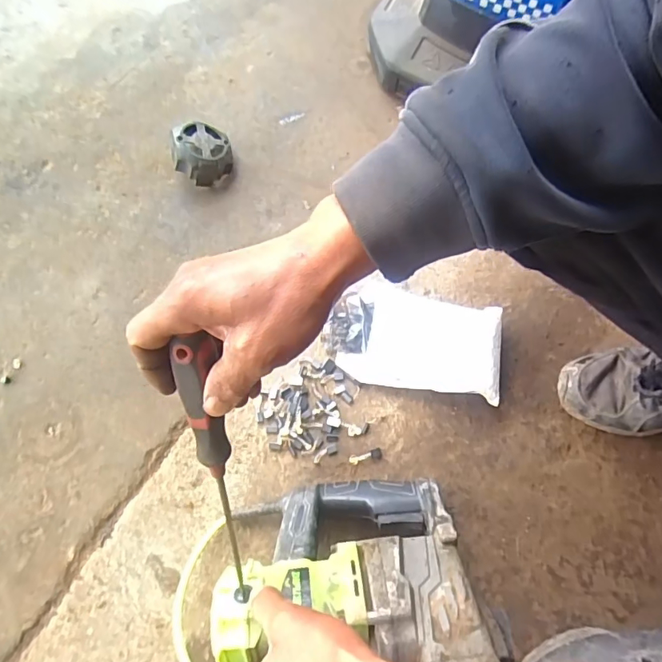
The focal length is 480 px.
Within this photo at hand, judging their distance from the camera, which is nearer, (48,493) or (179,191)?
(48,493)

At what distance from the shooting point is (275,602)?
37.4cm

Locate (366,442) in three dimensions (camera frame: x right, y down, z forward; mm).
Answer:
(44, 139, 593)

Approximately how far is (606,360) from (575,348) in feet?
0.162

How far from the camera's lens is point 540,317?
0.648 meters

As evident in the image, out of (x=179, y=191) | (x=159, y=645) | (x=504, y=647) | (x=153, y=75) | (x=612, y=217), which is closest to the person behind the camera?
(x=612, y=217)

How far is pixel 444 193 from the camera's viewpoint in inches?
10.45

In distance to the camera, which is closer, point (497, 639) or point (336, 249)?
point (336, 249)

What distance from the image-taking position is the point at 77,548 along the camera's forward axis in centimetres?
55.1

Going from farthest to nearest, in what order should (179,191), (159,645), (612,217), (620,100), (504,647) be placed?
(179,191)
(159,645)
(504,647)
(612,217)
(620,100)

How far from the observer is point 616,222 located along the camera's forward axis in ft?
0.921

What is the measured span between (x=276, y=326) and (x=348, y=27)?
75.4cm

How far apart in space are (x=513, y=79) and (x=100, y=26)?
0.814 metres

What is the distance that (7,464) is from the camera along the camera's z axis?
22.84 inches

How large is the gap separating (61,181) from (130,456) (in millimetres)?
425

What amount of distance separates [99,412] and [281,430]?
0.740ft

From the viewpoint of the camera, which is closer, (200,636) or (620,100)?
(620,100)

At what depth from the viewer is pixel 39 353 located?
621 millimetres

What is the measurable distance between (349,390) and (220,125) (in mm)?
462

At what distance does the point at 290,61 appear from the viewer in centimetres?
79.3

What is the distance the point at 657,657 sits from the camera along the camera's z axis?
0.454 meters

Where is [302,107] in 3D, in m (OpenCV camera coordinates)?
(-0.045, -0.355, 0.757)

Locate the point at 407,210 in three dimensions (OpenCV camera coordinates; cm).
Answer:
(4.3, -6.8, 26.9)
